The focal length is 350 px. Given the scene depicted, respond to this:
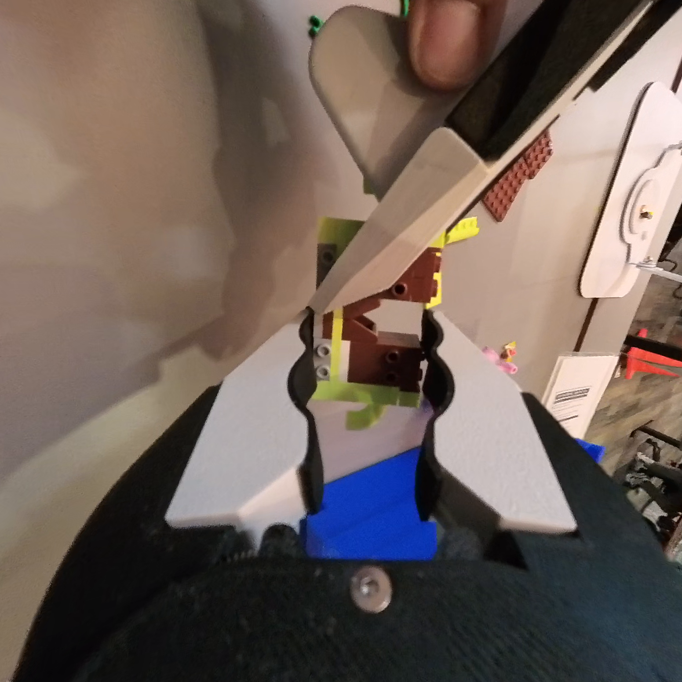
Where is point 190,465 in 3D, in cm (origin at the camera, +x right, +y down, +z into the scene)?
(-3.0, 2.5, 7.5)

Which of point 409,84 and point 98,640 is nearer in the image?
point 98,640

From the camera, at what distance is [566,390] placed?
0.483m

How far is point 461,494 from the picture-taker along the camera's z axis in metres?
0.065

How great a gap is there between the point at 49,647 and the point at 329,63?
12.5 cm

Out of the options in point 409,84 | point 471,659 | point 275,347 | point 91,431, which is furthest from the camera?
point 91,431

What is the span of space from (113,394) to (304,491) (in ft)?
0.512

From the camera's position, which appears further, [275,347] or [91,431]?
[91,431]

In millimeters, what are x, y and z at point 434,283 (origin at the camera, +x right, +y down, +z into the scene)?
(31, -18, 111)

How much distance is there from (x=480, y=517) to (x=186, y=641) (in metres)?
0.048

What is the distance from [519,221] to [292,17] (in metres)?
0.231

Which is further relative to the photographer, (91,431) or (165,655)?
(91,431)

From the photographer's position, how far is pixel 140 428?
0.200 meters

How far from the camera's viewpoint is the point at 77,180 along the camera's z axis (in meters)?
0.154

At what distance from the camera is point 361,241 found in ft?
0.318

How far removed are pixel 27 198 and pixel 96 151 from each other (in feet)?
0.102

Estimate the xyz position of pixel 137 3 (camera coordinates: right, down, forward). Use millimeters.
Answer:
(-76, -128, 144)

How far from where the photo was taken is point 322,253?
0.119 metres

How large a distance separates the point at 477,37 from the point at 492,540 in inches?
4.13

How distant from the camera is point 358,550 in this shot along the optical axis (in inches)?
8.77

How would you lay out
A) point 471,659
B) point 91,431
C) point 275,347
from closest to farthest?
point 471,659 → point 275,347 → point 91,431

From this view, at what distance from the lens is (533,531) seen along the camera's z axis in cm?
5.8

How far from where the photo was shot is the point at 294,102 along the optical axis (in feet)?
0.598
